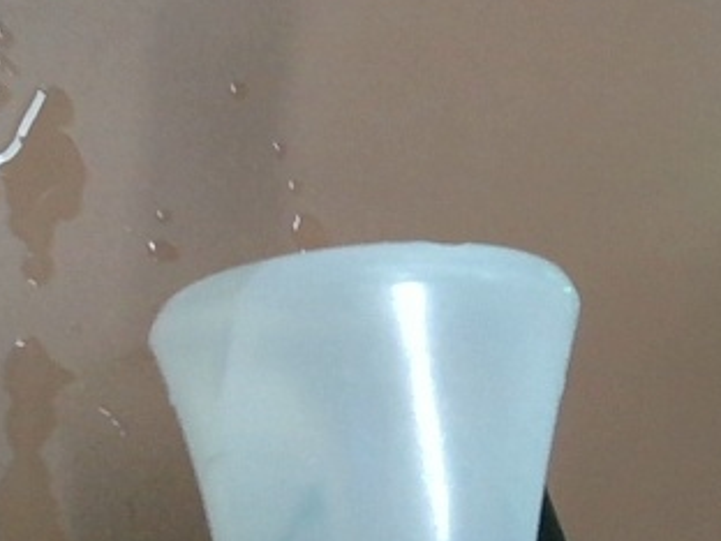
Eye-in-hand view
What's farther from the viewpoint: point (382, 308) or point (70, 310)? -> point (70, 310)
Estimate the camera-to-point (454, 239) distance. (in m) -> 0.392 metres
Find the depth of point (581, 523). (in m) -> 0.435 metres
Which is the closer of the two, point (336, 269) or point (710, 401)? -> point (336, 269)
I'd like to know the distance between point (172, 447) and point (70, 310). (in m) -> 0.062 metres
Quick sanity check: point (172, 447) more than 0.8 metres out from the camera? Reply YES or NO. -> NO
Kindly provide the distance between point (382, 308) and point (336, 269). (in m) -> 0.008 metres
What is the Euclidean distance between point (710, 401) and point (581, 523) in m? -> 0.108 metres
